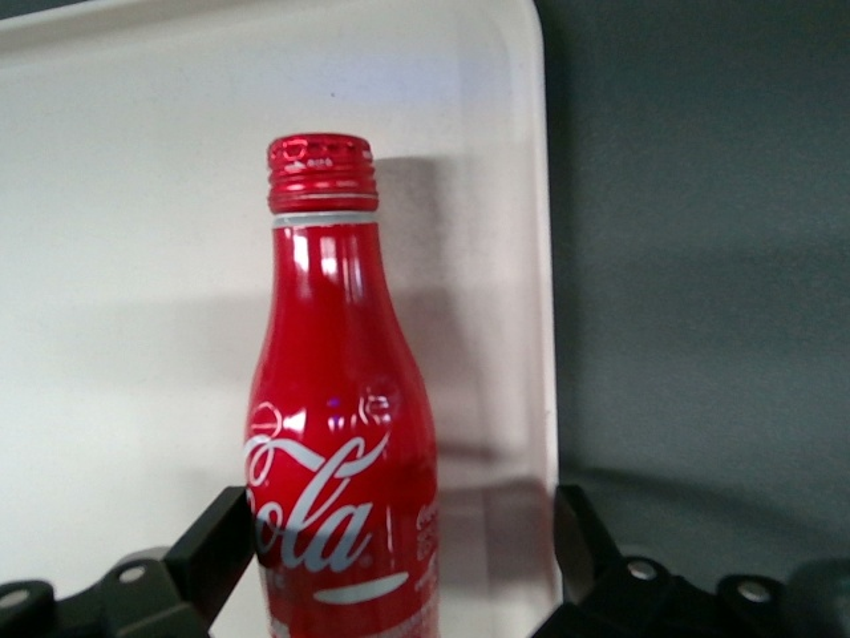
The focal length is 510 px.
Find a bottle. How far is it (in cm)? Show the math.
Location: (340, 439)
Edge pixels: (253, 388), (422, 384)
Span in the image = sqrt((422 - 253)^2 + (388 - 384)^2) = 169 px
Real span ≈ 4.2 cm
Depth = focal length * real span / span in the image = 510 * 4.2 / 169 = 12.7 cm
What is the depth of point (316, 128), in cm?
16.2
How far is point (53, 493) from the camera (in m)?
0.211
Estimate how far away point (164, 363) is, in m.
0.189
